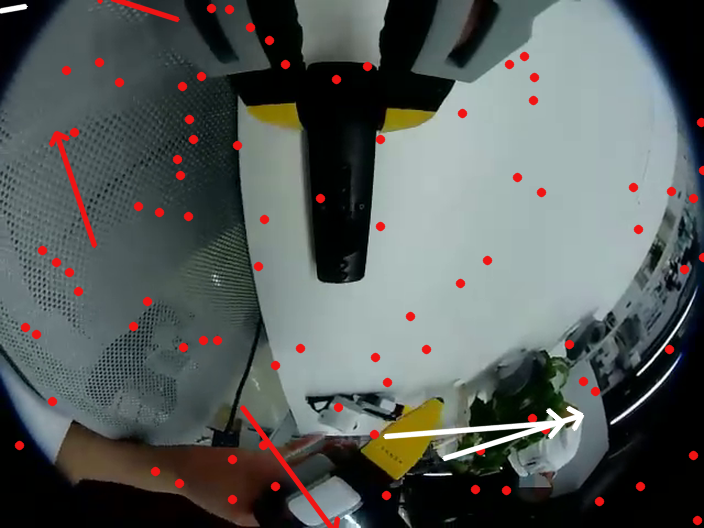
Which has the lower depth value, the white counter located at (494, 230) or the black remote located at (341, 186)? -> the black remote
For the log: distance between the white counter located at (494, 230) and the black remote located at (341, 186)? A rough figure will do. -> 0.14 metres
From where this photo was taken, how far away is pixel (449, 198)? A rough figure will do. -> 0.15 metres
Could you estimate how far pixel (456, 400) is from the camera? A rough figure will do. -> 0.37 metres
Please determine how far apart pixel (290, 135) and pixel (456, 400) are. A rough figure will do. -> 0.55 metres
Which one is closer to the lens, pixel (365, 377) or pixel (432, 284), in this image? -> pixel (432, 284)
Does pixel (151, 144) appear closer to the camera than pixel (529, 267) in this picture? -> yes
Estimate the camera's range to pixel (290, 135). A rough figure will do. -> 0.12 metres
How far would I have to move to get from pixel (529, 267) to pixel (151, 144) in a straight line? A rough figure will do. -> 0.34 metres
